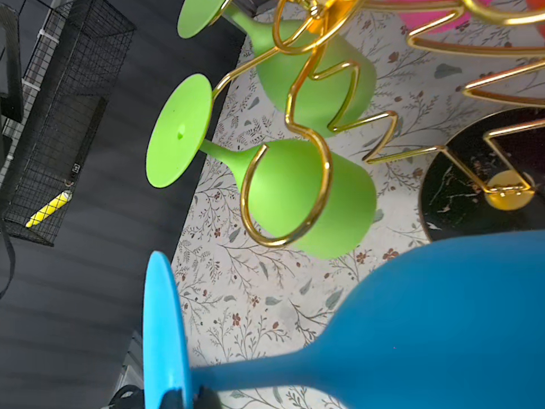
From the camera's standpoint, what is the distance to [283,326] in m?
0.53

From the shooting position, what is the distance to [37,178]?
60.9cm

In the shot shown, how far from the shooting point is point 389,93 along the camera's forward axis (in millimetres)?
537

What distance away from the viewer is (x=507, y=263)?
0.412 feet

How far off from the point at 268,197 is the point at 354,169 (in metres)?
0.08

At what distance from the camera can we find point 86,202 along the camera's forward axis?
2.289ft

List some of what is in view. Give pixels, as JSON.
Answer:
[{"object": "upside-down light blue wine glass", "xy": [519, 353]}]

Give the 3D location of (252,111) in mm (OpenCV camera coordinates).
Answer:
(-47, -170, 744)

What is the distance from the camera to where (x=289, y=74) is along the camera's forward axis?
332 mm

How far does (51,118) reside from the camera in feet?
2.04

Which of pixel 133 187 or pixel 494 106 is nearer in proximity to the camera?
pixel 494 106

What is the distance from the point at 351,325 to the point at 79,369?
78.7cm

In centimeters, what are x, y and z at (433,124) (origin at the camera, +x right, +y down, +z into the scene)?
(17.6, -8.7, 48.0)

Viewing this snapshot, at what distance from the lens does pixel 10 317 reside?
0.62m

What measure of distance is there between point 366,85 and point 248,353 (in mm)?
379

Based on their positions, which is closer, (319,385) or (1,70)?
(319,385)

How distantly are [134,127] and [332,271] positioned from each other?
0.49m

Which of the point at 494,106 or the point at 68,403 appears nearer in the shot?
the point at 494,106
